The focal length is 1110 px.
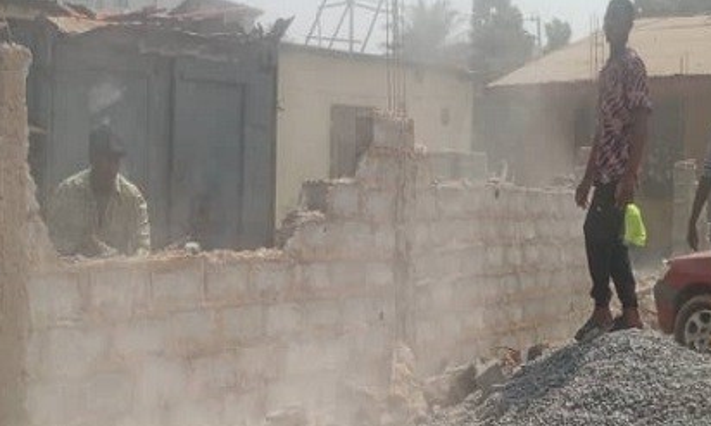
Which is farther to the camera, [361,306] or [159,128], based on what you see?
[159,128]

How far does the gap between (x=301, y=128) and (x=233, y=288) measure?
14.3 m

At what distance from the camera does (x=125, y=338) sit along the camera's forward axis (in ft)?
17.1

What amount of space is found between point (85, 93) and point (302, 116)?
34.4ft

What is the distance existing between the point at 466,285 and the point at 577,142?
40.9ft

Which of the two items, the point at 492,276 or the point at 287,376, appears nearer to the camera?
the point at 287,376

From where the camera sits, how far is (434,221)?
7884mm

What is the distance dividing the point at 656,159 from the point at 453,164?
36.7ft

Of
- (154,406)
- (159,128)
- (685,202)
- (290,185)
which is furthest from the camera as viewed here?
(290,185)

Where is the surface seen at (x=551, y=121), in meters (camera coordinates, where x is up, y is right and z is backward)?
(1.70, 3.64, -20.84)

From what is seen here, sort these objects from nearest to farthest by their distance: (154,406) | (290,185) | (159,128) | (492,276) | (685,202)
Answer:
1. (154,406)
2. (492,276)
3. (159,128)
4. (685,202)
5. (290,185)

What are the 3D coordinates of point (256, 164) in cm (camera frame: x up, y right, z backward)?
(51, -104, -1165)

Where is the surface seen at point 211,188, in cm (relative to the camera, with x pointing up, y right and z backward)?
(24, -145, -1116)

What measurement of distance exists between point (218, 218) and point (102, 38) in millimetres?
2308

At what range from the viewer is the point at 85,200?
249 inches

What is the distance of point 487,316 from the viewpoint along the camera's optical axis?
871cm

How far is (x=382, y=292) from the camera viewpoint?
284 inches

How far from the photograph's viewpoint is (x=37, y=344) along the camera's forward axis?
4771mm

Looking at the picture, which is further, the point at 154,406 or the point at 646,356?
the point at 646,356

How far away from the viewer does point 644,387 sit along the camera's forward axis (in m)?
6.17

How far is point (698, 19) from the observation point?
74.0ft

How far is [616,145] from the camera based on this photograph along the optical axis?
686cm

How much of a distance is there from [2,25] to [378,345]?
4.30 metres
